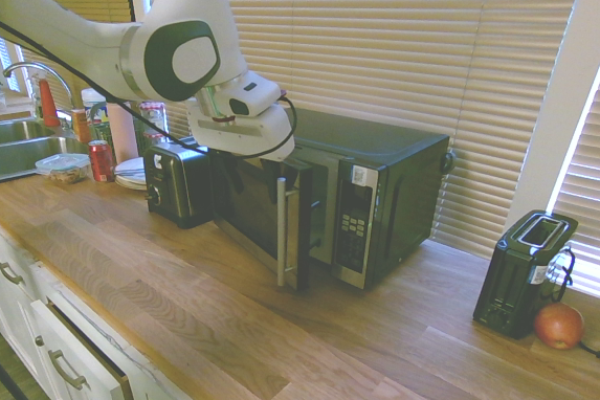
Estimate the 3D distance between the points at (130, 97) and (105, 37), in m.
0.073
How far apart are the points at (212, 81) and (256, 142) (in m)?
0.106
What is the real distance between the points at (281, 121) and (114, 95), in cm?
22.6
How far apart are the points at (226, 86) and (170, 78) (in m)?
0.106
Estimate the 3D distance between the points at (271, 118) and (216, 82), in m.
0.088
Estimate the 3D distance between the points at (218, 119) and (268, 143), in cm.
8.6
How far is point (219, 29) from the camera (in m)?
0.524
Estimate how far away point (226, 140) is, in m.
0.659
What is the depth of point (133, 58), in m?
0.471
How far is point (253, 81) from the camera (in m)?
0.582
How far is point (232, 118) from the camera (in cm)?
60.9
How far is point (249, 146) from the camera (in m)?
0.631
